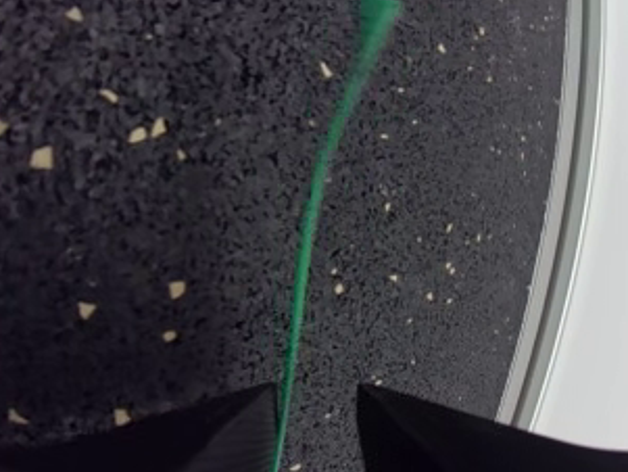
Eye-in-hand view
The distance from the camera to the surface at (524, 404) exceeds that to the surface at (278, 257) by 31.3 cm.
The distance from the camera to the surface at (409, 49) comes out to 15.9 cm.
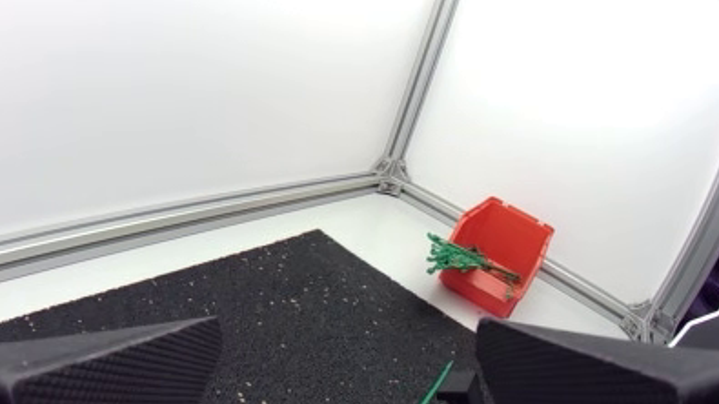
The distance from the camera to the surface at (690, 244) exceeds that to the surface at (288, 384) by 25.5 cm.
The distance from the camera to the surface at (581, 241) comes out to 78.5 cm.
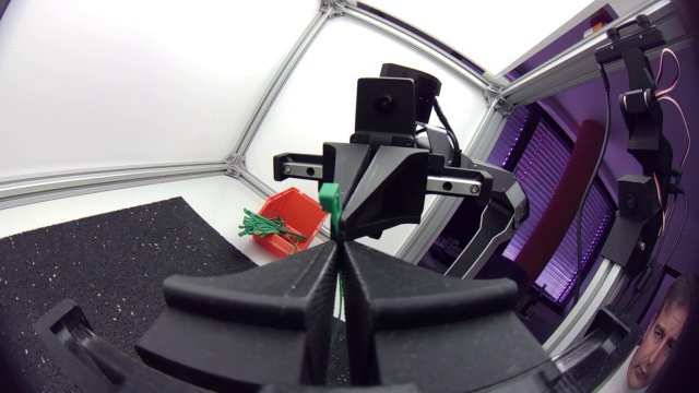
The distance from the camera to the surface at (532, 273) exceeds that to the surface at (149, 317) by 137.4 cm.
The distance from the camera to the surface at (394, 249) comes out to 83.9 cm.
